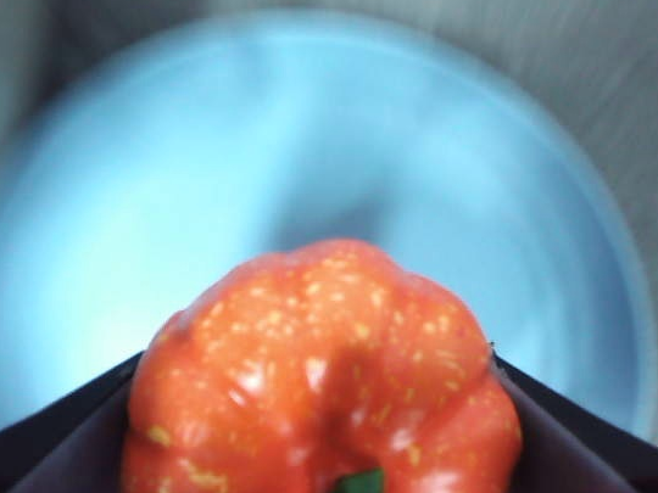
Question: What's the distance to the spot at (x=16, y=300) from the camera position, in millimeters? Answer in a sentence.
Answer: The camera is separated from the spot at (x=16, y=300) by 171 mm.

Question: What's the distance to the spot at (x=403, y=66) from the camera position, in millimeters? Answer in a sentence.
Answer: The camera is separated from the spot at (x=403, y=66) by 167 mm.

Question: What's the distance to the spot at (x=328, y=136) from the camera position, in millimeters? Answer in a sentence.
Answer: The camera is separated from the spot at (x=328, y=136) by 184 mm.

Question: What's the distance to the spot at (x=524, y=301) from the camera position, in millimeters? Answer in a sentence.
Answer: The camera is separated from the spot at (x=524, y=301) by 183 mm.

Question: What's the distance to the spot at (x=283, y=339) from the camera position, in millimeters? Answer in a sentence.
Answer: The camera is separated from the spot at (x=283, y=339) by 89 mm.

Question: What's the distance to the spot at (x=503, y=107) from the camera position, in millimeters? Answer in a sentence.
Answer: The camera is separated from the spot at (x=503, y=107) by 165 mm.

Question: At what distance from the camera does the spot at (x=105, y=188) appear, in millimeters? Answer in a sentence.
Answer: From the look of it, the spot at (x=105, y=188) is 178 mm from the camera.

